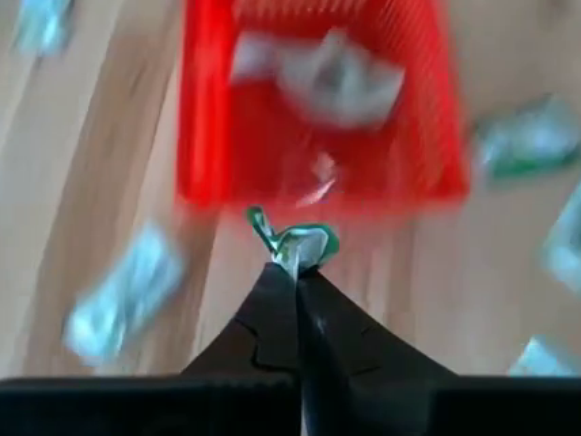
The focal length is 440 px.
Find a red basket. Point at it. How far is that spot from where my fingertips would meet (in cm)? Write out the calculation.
Where the fingertips would meet: pixel (296, 289), depth ≈ 11.0 cm
Red basket: pixel (250, 147), depth ≈ 23.7 cm
Forward = object depth - fingertip depth = 23.7 - 11.0 = 12.7 cm
Right of the fingertips ≈ -1.3 cm
Down from the fingertips ≈ -5.4 cm
Straight-line distance = √(forward² + right² + down²) = √(12.7² + (-1.3)² + (-5.4)²) = 13.9 cm
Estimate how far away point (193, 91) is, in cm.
19.6
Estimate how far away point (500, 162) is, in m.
0.220
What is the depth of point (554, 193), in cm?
21.6
